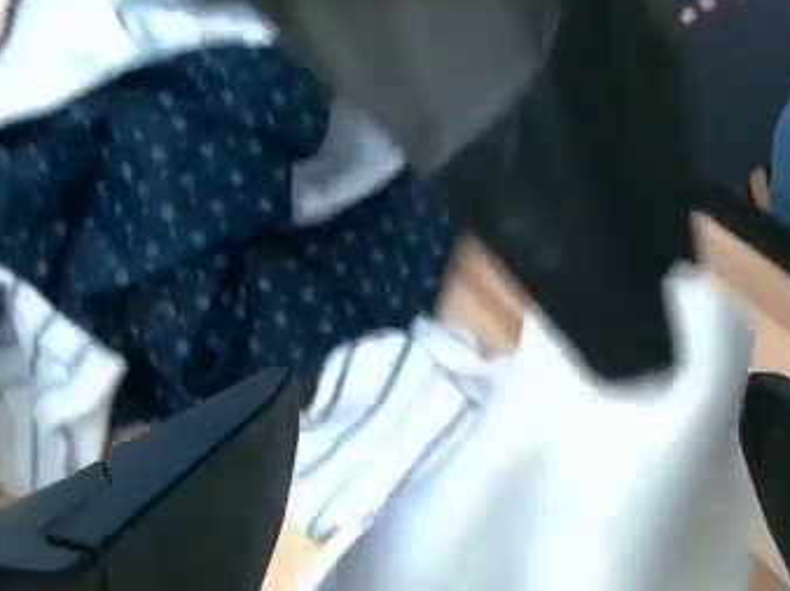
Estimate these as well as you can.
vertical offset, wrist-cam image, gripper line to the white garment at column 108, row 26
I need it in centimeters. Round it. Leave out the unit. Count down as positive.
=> -4
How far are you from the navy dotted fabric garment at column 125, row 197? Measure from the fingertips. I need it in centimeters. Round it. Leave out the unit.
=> 24
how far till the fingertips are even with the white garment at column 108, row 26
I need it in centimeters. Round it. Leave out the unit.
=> 25
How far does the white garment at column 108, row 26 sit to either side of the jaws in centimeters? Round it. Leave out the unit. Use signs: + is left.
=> 16
